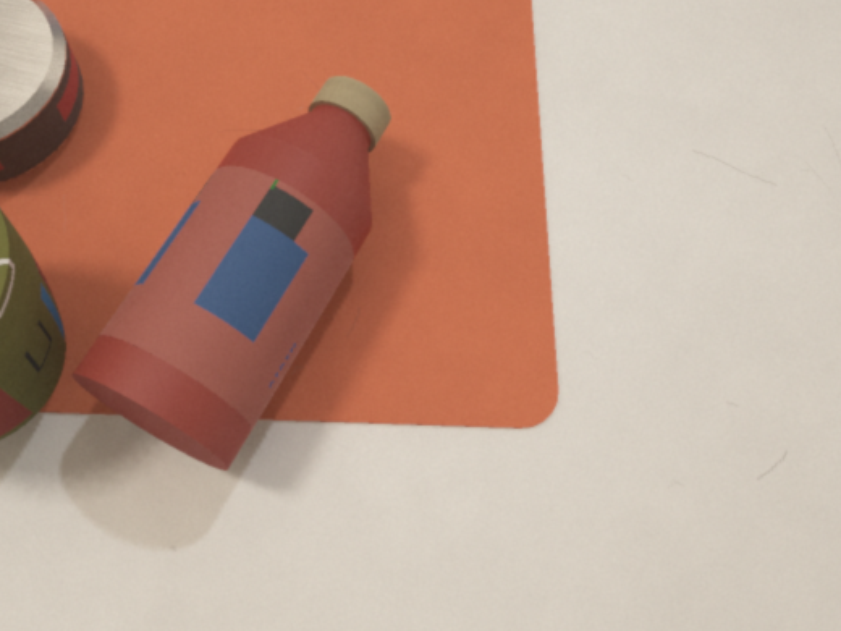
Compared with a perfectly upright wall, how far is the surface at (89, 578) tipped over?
90 degrees
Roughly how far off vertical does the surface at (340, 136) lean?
53 degrees
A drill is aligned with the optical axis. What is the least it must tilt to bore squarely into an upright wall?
68 degrees
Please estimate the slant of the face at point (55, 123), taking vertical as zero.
0 degrees
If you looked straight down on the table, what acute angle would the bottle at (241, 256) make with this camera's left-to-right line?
63 degrees
